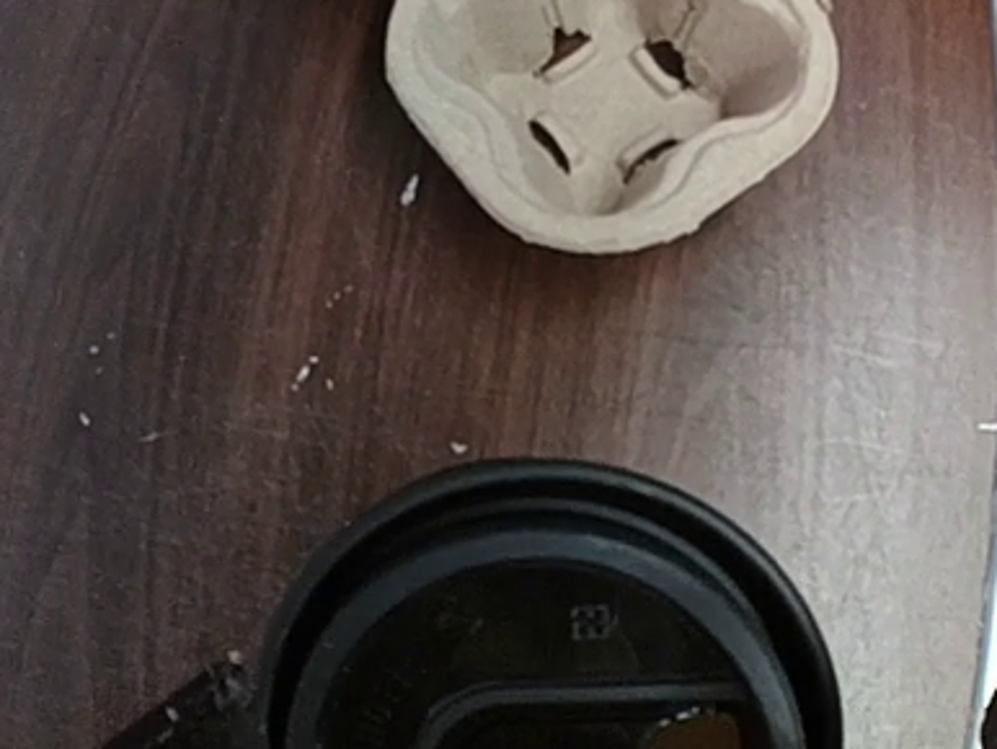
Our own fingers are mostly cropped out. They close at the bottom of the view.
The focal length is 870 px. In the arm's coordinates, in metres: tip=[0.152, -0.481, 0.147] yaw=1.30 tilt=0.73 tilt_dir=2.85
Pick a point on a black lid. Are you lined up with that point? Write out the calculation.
Black lid: pixel (543, 667)
Spot straight below the gripper: (623, 717)
Gap right in the picture ≈ -0.010 m
Gap up in the picture ≈ 0.007 m
Picture right, in the arm's axes = (cos(yaw), sin(yaw)) = (cos(1.30), sin(1.30)) = (0.267, 0.964)
Picture up, in the arm's axes = (-sin(yaw), cos(yaw)) = (-0.964, 0.267)
Move = gap right × picture right + gap up × picture up = -0.010 × (0.267, 0.964) + 0.007 × (-0.964, 0.267) = (-0.009, -0.008) m
Target = tip + move = (0.152, -0.481) + (-0.009, -0.008) = (0.143, -0.489) m
Distance to move = √((-0.009)² + (-0.008)²) = 0.012 m
Lined up (within 0.02 m)? 0.012 < 0.02, so yes
